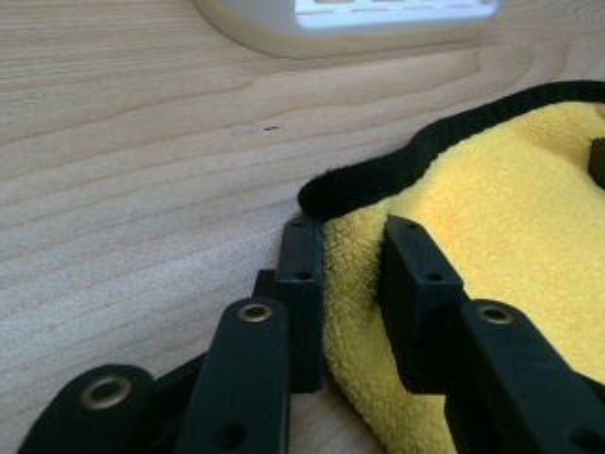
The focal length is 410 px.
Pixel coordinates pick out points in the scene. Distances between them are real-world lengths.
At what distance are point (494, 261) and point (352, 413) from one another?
0.213ft

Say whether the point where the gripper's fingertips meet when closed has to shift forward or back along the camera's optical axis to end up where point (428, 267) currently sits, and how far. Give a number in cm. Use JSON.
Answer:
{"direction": "back", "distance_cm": 3.6}

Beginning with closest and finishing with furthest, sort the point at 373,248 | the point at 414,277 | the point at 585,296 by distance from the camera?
the point at 414,277 → the point at 373,248 → the point at 585,296

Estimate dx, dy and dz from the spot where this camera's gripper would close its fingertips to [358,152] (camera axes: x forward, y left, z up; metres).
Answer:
(0.032, -0.008, 0.034)

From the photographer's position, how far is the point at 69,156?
110 mm

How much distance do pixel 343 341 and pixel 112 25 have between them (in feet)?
0.42

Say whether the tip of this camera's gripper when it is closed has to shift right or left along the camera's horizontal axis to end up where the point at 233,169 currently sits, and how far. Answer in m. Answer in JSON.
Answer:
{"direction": "left", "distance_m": 0.033}

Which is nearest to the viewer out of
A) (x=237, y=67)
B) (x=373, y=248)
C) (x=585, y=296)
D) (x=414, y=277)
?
(x=414, y=277)

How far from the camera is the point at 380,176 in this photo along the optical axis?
4.09 inches

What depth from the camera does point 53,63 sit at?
12.4 cm

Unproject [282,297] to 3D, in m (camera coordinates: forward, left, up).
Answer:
(0.074, 0.003, -0.013)

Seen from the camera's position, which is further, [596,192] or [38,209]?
[596,192]

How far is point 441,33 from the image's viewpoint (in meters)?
0.20

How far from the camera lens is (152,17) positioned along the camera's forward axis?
0.15m

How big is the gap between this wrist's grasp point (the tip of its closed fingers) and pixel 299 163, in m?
0.04

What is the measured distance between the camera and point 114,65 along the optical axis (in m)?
0.13

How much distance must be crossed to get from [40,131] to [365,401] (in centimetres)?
10.7

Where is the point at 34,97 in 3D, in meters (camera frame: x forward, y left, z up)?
(0.116, 0.075, 0.036)

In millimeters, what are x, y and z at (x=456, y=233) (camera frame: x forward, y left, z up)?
(121, -46, -2)

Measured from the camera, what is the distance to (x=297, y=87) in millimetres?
153

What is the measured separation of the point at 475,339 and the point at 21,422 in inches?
3.31

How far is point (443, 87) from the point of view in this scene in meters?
0.18

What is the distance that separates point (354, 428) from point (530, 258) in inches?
3.17

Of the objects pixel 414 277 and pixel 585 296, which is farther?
pixel 585 296

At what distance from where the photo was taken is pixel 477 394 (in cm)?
6.3
